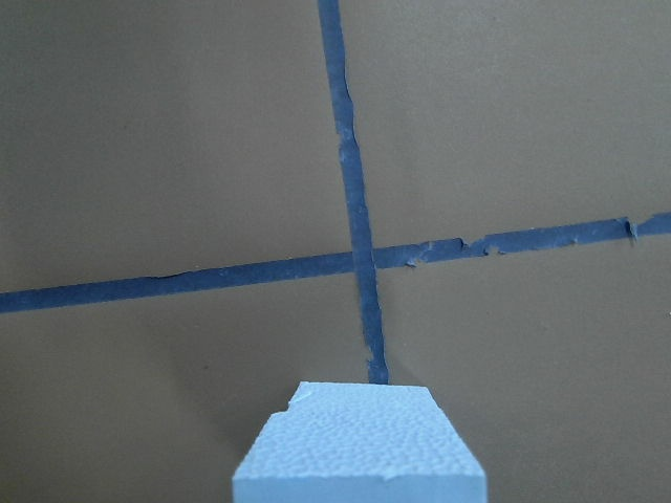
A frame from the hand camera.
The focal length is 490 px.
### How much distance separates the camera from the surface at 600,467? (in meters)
0.226 meters

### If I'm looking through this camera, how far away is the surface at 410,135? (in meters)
0.232 meters

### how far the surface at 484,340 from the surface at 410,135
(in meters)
0.103 meters

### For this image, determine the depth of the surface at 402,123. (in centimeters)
23.2 centimeters

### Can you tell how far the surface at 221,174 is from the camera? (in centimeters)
23.5 centimeters

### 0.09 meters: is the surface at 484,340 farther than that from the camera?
yes

